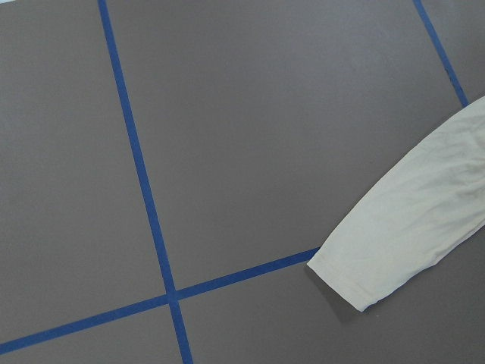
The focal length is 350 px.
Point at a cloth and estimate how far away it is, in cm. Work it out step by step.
Position in the image: (425, 206)
Edge pixels: (388, 172), (454, 247)
Span in pixels = √((454 - 388)² + (247 - 172)²) = 100 px
Physical span ≈ 10.7 cm
Distance from the camera = focal length × physical span / span in pixels = 350 × 10.7 / 100 = 37.4 cm
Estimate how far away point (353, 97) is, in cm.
42.8
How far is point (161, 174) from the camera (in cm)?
39.2
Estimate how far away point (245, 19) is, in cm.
44.4
